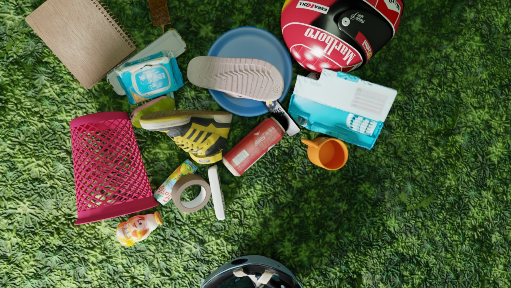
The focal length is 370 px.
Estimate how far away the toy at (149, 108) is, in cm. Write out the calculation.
Edges: (131, 122), (173, 98)
True size across the line of sight: about 11.5 cm
Size in pixels = sqrt((173 - 131)^2 + (122 - 98)^2) = 48 px
Distance from the camera = focal length * true size / size in pixels = 370 * 11.5 / 48 = 88.6 cm
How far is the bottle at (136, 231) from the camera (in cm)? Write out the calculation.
Edges: (117, 238), (161, 216)
True size across the line of sight: about 12.1 cm
Size in pixels = sqrt((161 - 117)^2 + (238 - 216)^2) = 49 px
Distance from the camera = focal length * true size / size in pixels = 370 * 12.1 / 49 = 91.4 cm
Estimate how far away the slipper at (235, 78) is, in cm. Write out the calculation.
Edges: (187, 65), (284, 85)
True size across the line of sight: about 23.9 cm
Size in pixels = sqrt((284 - 187)^2 + (85 - 65)^2) = 99 px
Distance from the camera = focal length * true size / size in pixels = 370 * 23.9 / 99 = 89.3 cm
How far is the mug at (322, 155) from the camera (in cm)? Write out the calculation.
Edges: (307, 152), (348, 152)
True size across the line of sight: about 10.5 cm
Size in pixels = 348 - 307 = 41 px
Distance from the camera = focal length * true size / size in pixels = 370 * 10.5 / 41 = 94.8 cm
